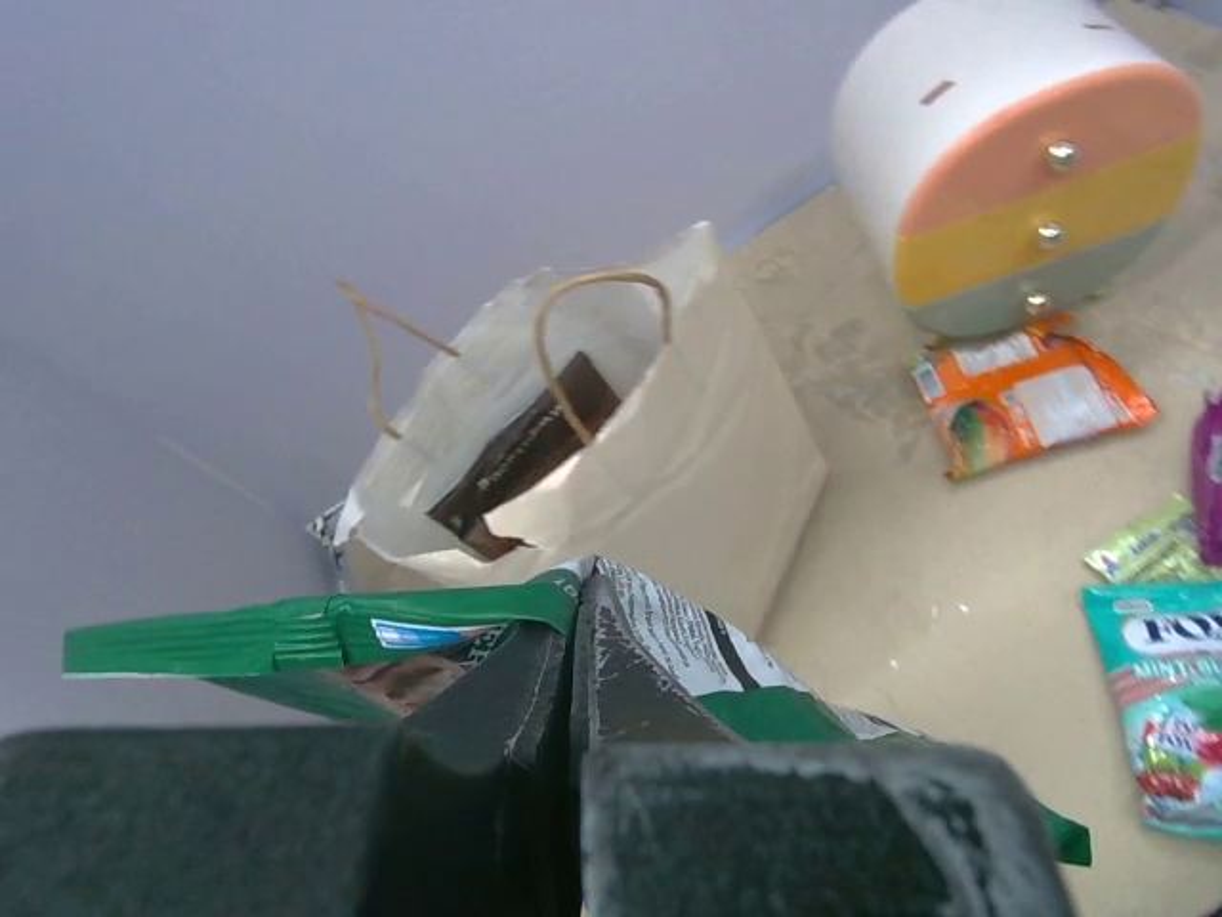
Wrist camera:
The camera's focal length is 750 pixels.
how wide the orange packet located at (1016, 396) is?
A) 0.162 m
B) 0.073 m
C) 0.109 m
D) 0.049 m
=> C) 0.109 m
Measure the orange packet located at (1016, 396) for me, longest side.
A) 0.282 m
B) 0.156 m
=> B) 0.156 m
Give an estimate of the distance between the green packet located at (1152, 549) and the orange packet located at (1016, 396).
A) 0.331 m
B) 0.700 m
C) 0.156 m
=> C) 0.156 m
